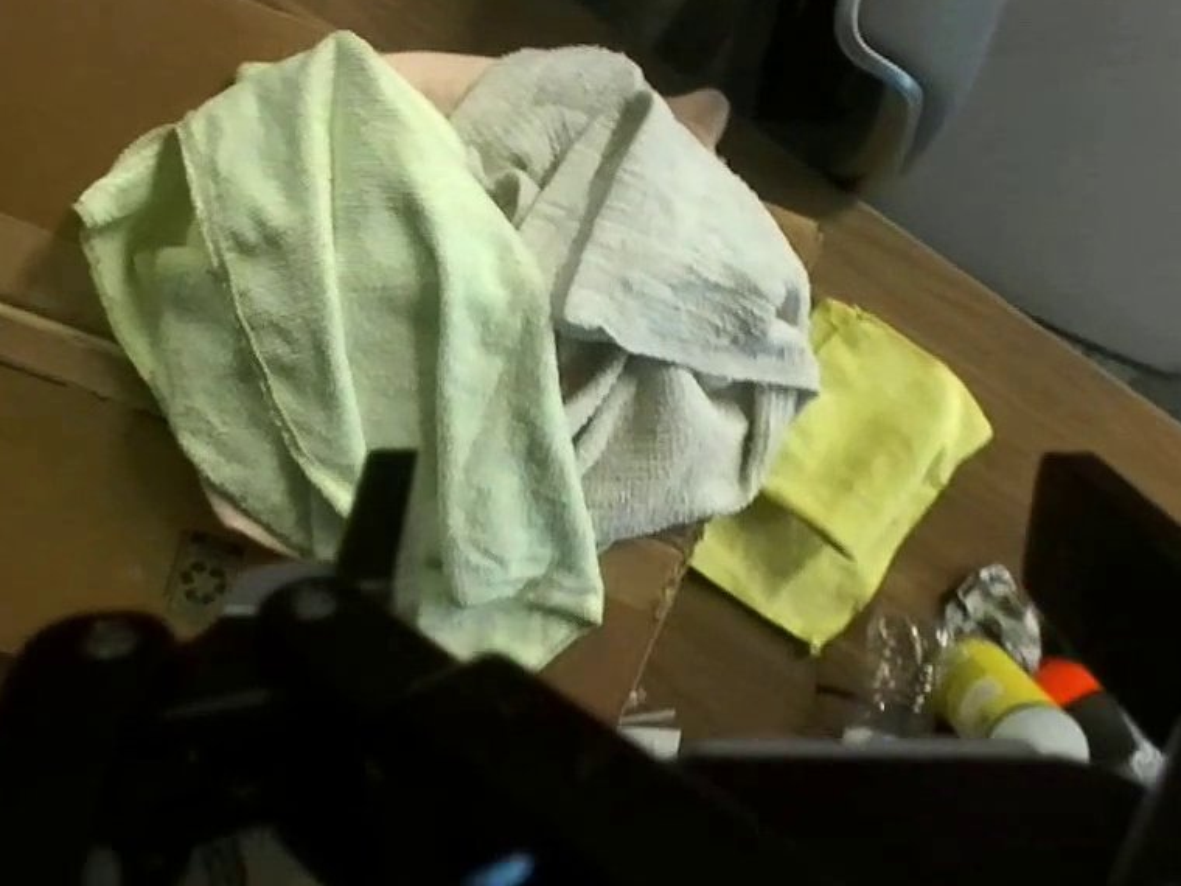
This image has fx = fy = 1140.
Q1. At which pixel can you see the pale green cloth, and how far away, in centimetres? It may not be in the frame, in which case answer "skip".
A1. [386, 314], 48.2 centimeters

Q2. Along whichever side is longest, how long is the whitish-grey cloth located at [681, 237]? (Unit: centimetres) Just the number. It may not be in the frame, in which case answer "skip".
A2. 23.5

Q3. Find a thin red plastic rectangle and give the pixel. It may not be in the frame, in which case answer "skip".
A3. skip

